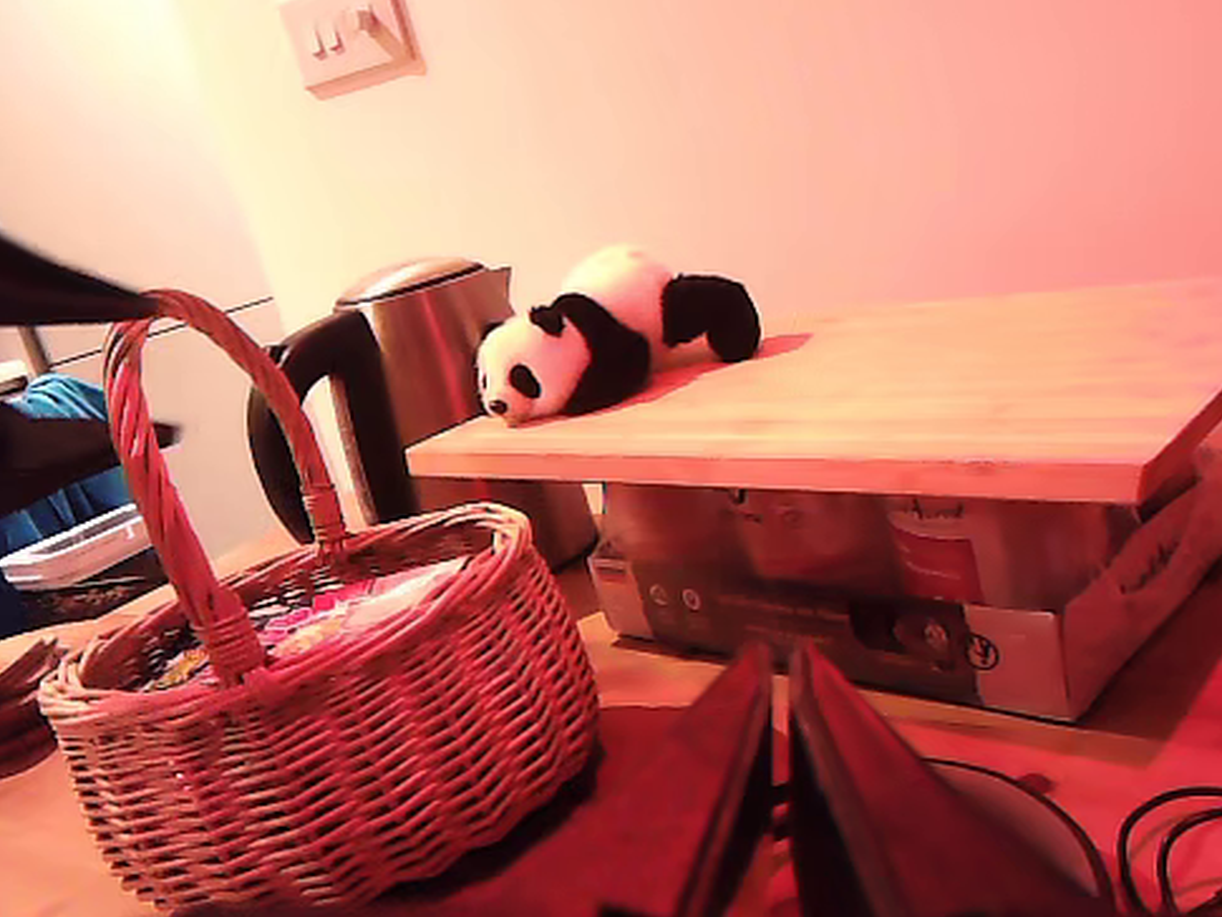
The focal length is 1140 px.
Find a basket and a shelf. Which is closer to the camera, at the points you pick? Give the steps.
Basket: at (318, 711), depth ~ 43.1 cm
Shelf: at (946, 386), depth ~ 56.4 cm
Compare the depths: 43.1 < 56.4
Closer to the camera: basket
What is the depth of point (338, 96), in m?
1.101
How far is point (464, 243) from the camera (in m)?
1.091
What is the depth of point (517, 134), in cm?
101.4
